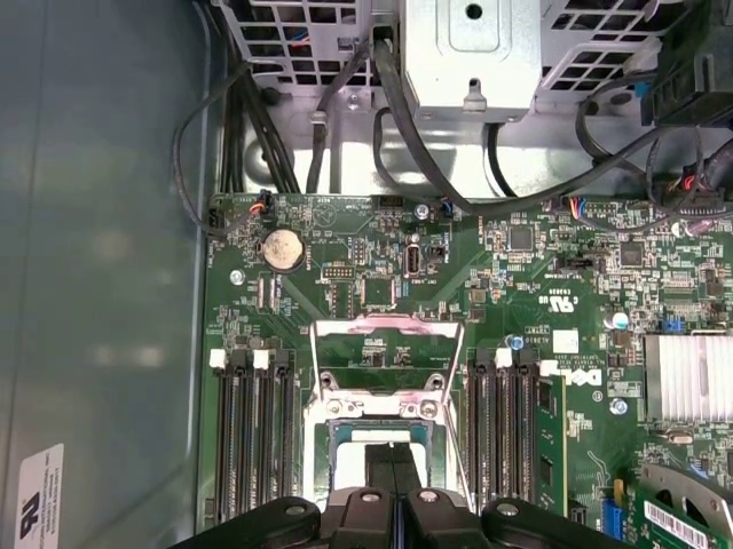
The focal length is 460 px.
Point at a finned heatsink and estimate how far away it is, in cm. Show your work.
Pixel: (688, 366)
Endpoints: (688, 335), (688, 420)
Apparent span = 420 - 335 = 85 px
True span ~ 4.1 cm
Depth = focal length * true span / apparent span = 460 * 4.1 / 85 = 22.2 cm
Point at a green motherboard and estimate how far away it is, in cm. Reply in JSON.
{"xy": [497, 345], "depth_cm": 22.3}
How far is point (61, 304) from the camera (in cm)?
12.6
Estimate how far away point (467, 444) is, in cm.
22.4
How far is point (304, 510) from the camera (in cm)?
10.1
